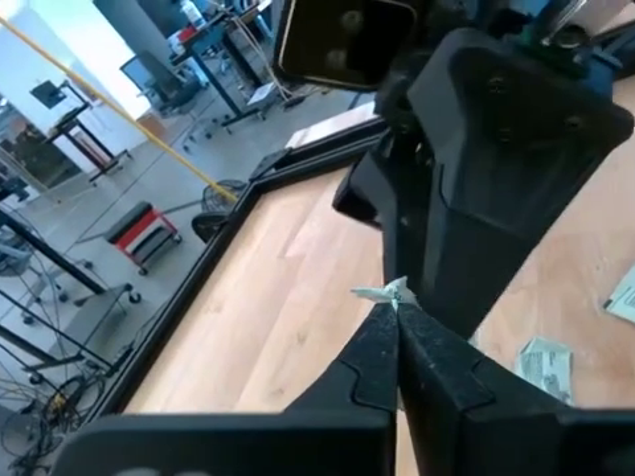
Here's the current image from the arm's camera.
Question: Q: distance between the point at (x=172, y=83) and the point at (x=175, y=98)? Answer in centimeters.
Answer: roughly 16.9 cm

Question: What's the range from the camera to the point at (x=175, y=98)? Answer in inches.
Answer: roughly 213.2 in

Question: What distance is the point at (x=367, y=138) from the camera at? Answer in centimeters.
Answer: roughly 56.6 cm

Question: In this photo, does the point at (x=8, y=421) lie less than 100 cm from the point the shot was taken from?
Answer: no

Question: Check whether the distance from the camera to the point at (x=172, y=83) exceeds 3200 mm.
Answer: yes

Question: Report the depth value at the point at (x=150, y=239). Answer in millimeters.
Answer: roughly 3352 mm

